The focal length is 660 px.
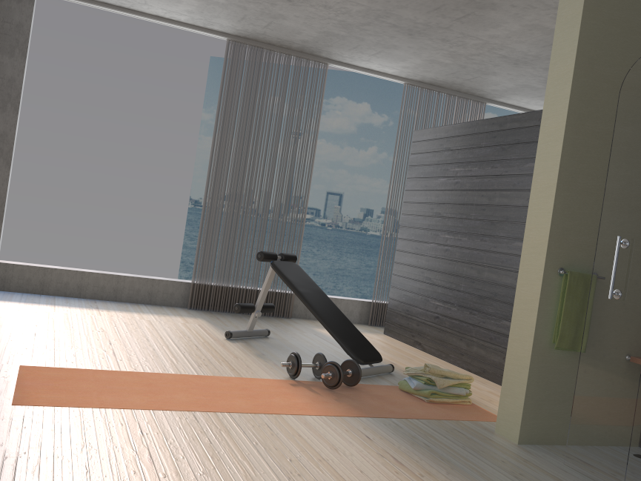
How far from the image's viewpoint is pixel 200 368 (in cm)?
419

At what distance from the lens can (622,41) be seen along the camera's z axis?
3.65 m

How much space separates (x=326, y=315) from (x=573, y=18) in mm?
2599

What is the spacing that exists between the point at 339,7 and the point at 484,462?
3.63 meters

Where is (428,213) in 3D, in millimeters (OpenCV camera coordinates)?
(1045, -258, 6367)

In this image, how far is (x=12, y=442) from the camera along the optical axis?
254 cm

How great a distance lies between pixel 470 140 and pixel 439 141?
20.5 inches

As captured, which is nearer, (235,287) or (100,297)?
(100,297)

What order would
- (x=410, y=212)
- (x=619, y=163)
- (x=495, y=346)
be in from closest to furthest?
1. (x=619, y=163)
2. (x=495, y=346)
3. (x=410, y=212)

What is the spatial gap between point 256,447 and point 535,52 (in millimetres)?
4329

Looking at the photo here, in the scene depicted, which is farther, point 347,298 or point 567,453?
point 347,298

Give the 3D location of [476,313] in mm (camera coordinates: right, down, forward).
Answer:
(1294, 607, 5476)

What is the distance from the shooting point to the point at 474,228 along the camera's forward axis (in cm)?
566

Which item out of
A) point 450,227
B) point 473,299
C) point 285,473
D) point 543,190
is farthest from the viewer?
point 450,227

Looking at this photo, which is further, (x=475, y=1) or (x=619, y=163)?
(x=475, y=1)

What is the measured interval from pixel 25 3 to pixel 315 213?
3070 centimetres

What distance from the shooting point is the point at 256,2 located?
17.7 ft

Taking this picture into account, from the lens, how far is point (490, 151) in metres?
5.58

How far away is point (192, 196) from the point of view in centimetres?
3743

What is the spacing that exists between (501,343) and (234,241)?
2861mm

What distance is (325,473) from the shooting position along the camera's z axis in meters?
2.73

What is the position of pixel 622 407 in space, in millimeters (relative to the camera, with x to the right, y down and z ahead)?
(1370, 755, 3014)

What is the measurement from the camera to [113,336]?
15.6ft
